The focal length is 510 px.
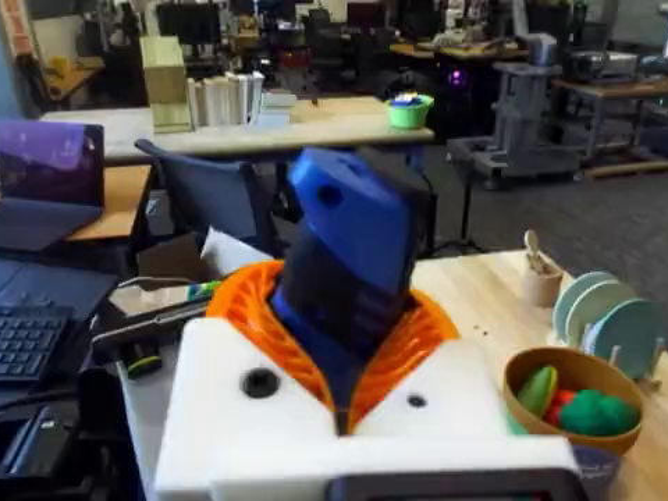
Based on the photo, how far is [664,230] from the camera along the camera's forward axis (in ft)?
10.285

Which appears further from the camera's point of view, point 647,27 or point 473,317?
point 647,27

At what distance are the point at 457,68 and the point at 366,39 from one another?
82.0cm

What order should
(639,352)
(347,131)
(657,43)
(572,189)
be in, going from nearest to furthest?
1. (639,352)
2. (347,131)
3. (572,189)
4. (657,43)

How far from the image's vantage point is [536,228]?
3.149 metres

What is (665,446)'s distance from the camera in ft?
1.923

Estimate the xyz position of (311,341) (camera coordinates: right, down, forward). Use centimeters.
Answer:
(-0.8, 3.1, 17.3)

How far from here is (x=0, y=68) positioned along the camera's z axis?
2.480 metres

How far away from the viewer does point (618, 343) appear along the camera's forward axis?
63.5 cm

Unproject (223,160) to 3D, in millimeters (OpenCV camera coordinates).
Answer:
(-441, -359, 2025)

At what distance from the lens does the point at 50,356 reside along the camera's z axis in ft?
2.241

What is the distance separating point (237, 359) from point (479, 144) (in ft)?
13.885

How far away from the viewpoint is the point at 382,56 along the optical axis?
14.733 feet

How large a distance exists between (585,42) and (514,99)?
1.177 meters

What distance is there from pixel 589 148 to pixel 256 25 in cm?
301.6

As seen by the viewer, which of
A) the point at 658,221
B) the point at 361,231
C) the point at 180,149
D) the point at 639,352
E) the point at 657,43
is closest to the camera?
the point at 361,231

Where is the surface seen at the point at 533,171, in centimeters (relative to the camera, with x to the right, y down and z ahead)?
(149.2, -58.9, 379.5)

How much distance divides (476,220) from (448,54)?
1609mm

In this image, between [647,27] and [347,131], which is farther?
[647,27]

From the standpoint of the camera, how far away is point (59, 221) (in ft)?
4.191

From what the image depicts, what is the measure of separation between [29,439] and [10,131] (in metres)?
1.329

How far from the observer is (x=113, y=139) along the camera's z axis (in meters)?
1.979
